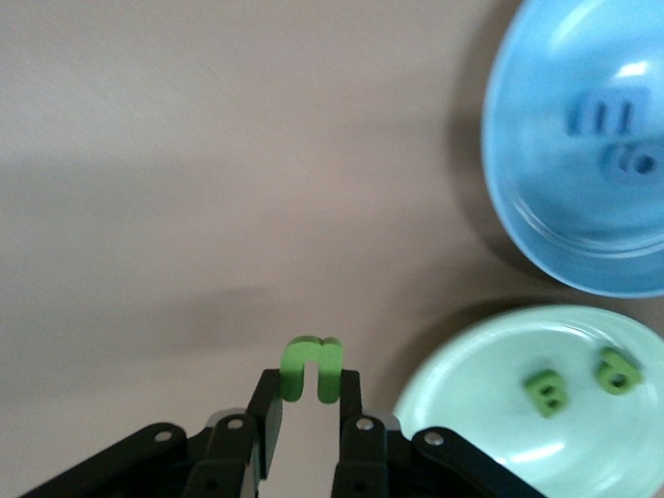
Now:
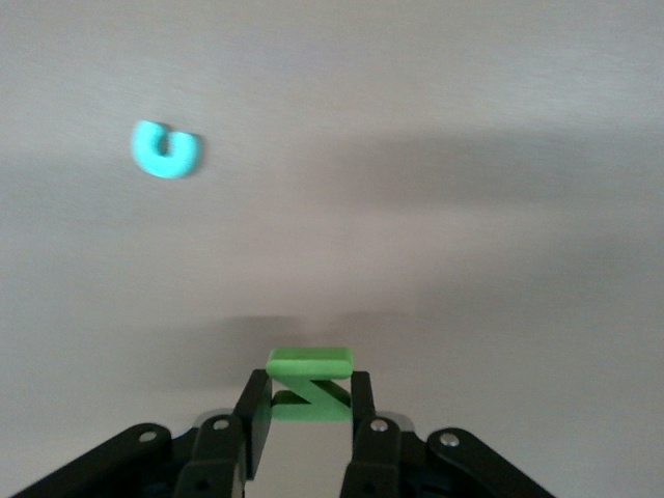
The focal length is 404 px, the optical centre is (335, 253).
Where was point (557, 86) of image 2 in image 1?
[114, 102]
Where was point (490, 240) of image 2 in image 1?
[98, 225]
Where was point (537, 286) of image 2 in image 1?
[149, 260]
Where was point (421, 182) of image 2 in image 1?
[29, 182]
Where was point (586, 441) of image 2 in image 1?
[230, 382]
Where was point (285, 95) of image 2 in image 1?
out of view
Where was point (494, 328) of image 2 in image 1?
[125, 295]
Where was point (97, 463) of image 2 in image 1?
on the gripper
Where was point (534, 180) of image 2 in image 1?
[119, 176]
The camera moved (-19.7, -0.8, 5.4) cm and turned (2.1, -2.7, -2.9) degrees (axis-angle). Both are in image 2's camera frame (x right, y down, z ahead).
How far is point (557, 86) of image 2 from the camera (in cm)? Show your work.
Same point in image 1: (114, 102)
Lens distortion: small
With the camera's turn undone = (114, 102) rotated by (-2.1, 2.7, 2.9) degrees = (148, 112)
Disparity in x = 148 - 557 = -409 px
Pixels from centre = 148 - 335 = -187 px
Depth = (focal length · move right - pixels from centre · move ahead) / disparity = (404 · (-19.7) - (-187) · 5.4) / (-409) = (-7958.8 - (-1009.8)) / (-409) = -6949 / (-409) = 17.0 cm
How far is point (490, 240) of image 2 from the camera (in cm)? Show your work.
Same point in image 1: (98, 225)
Lens distortion: small
With the camera's turn undone = (98, 225) rotated by (-2.1, 2.7, 2.9) degrees = (125, 229)
Disparity in x = 125 - 490 = -365 px
Pixels from centre = 125 - 335 = -210 px
Depth = (focal length · move right - pixels from centre · move ahead) / disparity = (404 · (-19.7) - (-210) · 5.4) / (-365) = (-7958.8 - (-1134)) / (-365) = -6824.8 / (-365) = 18.7 cm
